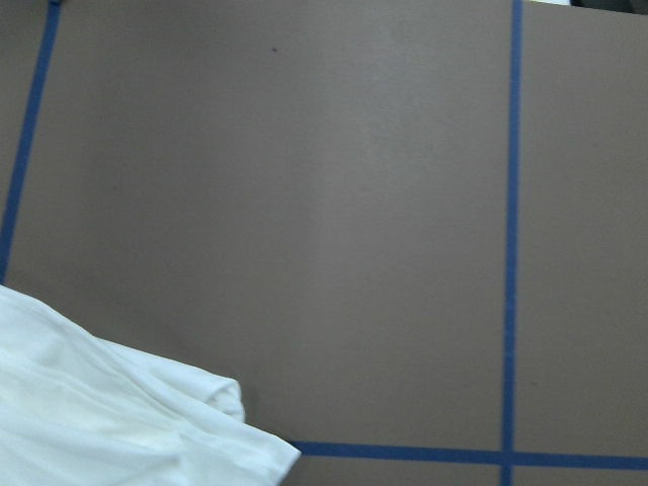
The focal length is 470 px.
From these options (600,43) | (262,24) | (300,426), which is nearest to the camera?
(300,426)

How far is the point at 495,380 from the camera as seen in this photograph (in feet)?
1.202

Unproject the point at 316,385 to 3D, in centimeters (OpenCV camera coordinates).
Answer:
(-0.7, 10.9, 35.4)

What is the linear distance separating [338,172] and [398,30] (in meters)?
0.144

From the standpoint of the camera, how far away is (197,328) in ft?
1.160

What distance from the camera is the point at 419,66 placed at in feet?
1.350

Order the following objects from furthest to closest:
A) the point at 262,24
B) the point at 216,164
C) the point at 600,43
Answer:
the point at 600,43 → the point at 262,24 → the point at 216,164

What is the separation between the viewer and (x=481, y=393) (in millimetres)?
364

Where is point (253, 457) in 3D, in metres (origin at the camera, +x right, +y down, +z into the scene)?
(-0.051, 0.154, 0.333)

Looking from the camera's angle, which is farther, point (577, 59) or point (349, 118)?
point (577, 59)

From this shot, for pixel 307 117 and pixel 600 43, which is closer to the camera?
pixel 307 117

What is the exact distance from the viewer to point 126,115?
0.380 metres

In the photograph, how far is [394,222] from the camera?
38.3cm

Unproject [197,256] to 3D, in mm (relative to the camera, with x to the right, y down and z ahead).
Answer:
(-99, 12, 363)

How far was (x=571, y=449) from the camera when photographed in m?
0.362

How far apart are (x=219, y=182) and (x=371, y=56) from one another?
0.173 metres

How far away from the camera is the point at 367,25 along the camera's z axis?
41.4cm

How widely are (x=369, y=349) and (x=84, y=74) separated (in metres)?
0.321

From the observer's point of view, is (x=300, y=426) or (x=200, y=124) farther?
(x=200, y=124)

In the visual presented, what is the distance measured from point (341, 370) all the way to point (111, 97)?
0.286 m

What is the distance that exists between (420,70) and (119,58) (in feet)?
0.838

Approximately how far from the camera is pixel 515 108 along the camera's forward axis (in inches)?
16.22

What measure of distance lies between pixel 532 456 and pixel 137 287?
0.328m
